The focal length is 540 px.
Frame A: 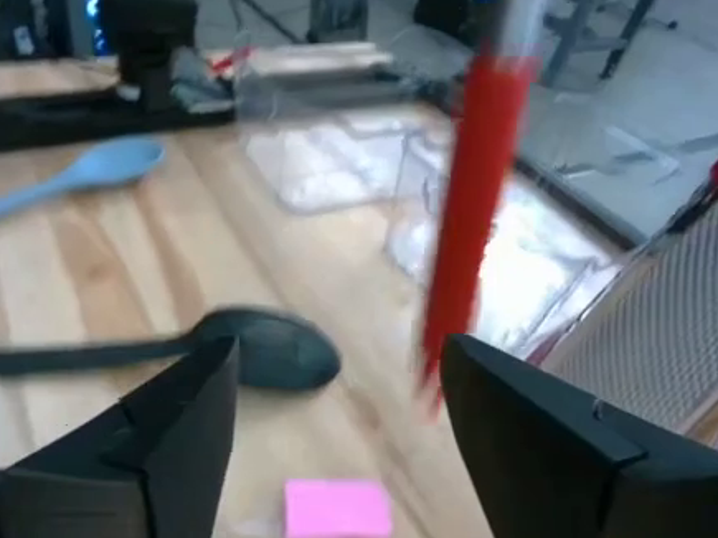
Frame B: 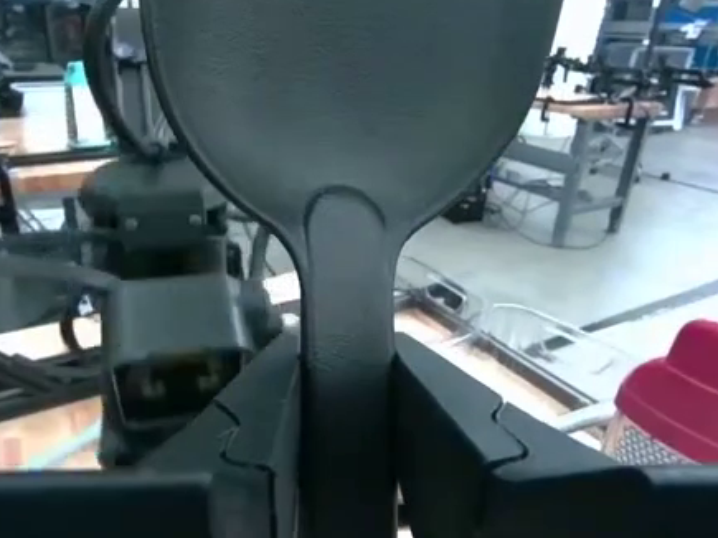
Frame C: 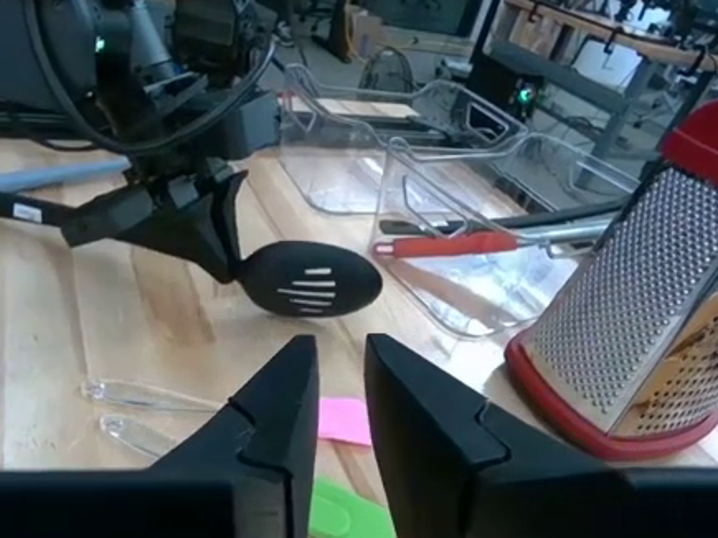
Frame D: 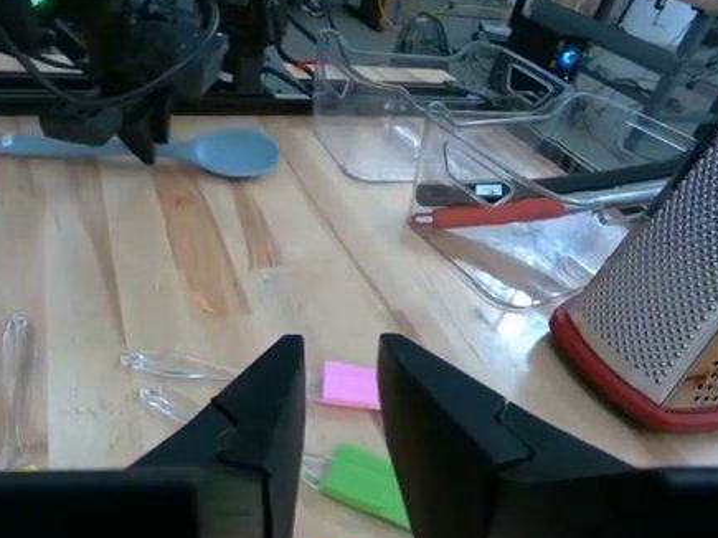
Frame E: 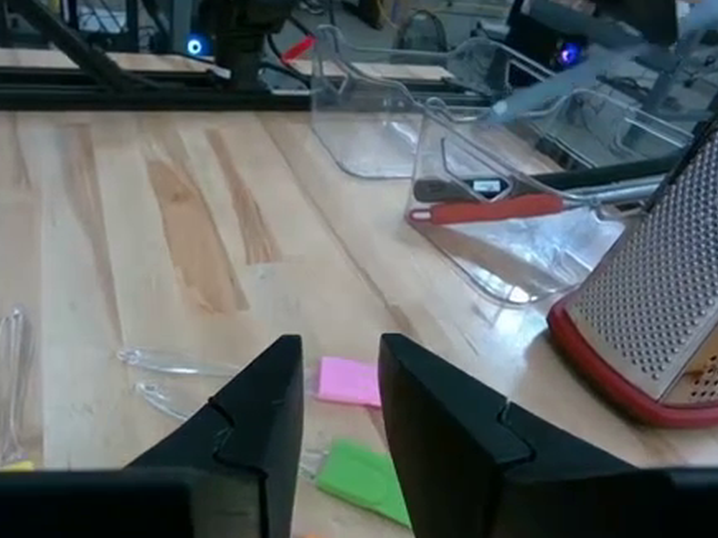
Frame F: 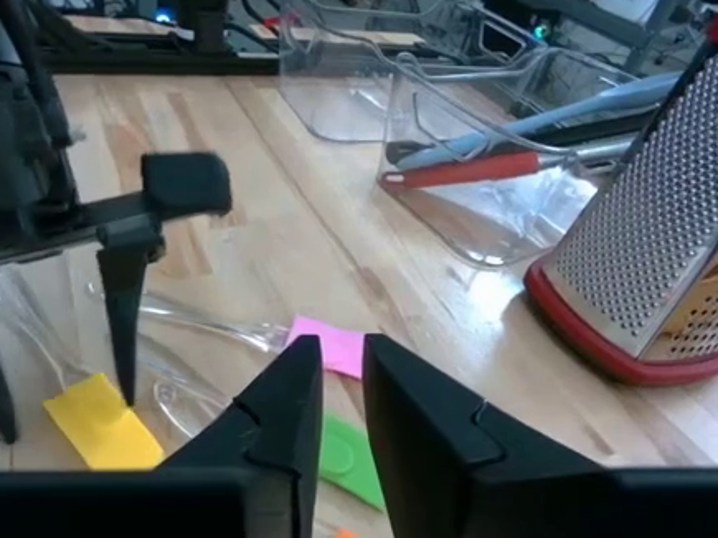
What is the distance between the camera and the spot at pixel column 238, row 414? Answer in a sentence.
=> The spot at pixel column 238, row 414 sits 70 mm from the camera.
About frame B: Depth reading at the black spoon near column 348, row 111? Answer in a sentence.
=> The depth of the black spoon near column 348, row 111 is 95 mm.
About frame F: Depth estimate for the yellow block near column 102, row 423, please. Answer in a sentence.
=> The depth at the yellow block near column 102, row 423 is 246 mm.
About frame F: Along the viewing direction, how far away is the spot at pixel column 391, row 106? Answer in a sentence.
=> The spot at pixel column 391, row 106 is at a depth of 455 mm.
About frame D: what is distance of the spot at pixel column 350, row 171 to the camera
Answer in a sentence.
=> The depth of the spot at pixel column 350, row 171 is 570 mm.
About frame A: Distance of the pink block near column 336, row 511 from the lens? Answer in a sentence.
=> Seen from the camera, the pink block near column 336, row 511 lies at a depth of 297 mm.
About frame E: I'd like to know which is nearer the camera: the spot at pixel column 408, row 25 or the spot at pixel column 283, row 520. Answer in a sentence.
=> Between the spot at pixel column 408, row 25 and the spot at pixel column 283, row 520, the one that comes first in depth is the spot at pixel column 283, row 520.
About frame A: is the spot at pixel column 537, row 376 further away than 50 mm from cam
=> yes
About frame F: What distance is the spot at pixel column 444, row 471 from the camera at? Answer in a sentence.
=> Measured from the camera, the spot at pixel column 444, row 471 is 65 mm away.
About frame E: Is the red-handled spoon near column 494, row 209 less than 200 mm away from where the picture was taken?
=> no
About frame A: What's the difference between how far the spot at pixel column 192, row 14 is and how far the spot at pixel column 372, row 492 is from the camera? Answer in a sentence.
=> Along the depth axis, the spot at pixel column 192, row 14 lies beyond the spot at pixel column 372, row 492 by 169 mm.
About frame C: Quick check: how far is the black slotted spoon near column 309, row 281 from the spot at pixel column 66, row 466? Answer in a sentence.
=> distance from the black slotted spoon near column 309, row 281 to the spot at pixel column 66, row 466 is roughly 177 mm
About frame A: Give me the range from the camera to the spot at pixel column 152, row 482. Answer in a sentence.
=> Relative to the camera, the spot at pixel column 152, row 482 sits at a depth of 58 mm.
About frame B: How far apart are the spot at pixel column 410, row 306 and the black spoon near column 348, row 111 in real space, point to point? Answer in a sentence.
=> A straight line from the spot at pixel column 410, row 306 to the black spoon near column 348, row 111 would be 698 mm long.
